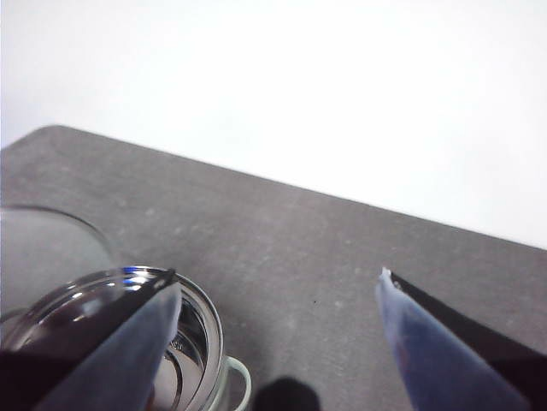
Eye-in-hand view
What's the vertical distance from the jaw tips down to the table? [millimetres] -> 423 mm
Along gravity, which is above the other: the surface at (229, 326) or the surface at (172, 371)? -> the surface at (172, 371)
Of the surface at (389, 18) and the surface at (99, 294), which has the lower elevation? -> the surface at (99, 294)
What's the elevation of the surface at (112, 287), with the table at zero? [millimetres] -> 138 mm
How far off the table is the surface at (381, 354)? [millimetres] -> 0 mm
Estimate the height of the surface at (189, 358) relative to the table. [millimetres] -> 40 mm
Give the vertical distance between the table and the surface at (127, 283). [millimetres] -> 135 mm
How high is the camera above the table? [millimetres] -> 529 mm
